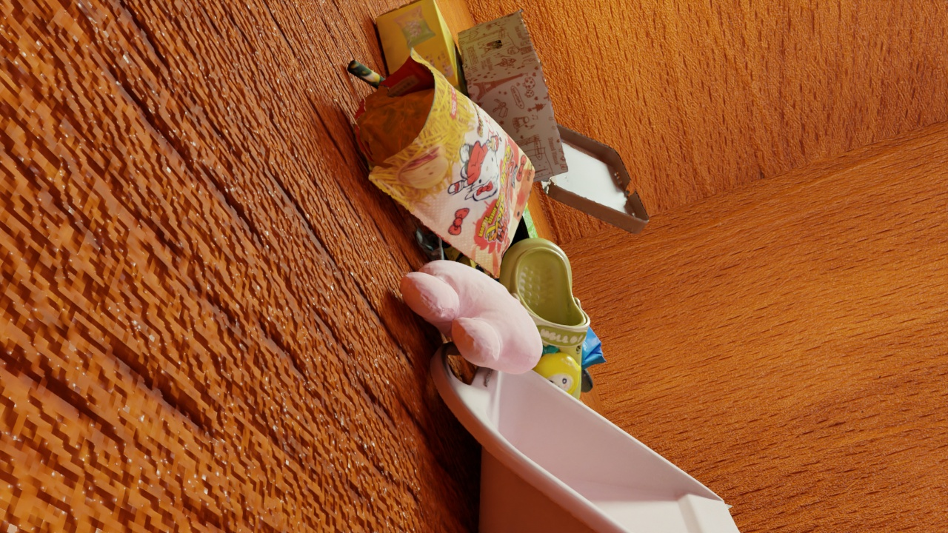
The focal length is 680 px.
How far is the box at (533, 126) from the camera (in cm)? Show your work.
Edge pixels: (486, 21), (631, 232)
Physical span ≈ 29.3 cm
Span in pixels = √((631 − 486)² + (232 − 21)²) = 256 px
Distance from the camera = focal length × physical span ÷ span in pixels = 680 × 29.3 ÷ 256 = 77.8 cm
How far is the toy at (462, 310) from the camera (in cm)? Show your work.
Edge pixels: (422, 266), (533, 367)
Physical span ≈ 11.6 cm
Span in pixels = √((533 − 422)² + (367 − 266)²) = 150 px
Distance from the camera = focal length × physical span ÷ span in pixels = 680 × 11.6 ÷ 150 = 52.6 cm
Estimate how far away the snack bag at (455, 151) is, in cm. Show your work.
Edge pixels: (368, 94), (519, 225)
Physical span ≈ 16.8 cm
Span in pixels = √((519 − 368)² + (225 − 94)²) = 200 px
Distance from the camera = focal length × physical span ÷ span in pixels = 680 × 16.8 ÷ 200 = 57.1 cm
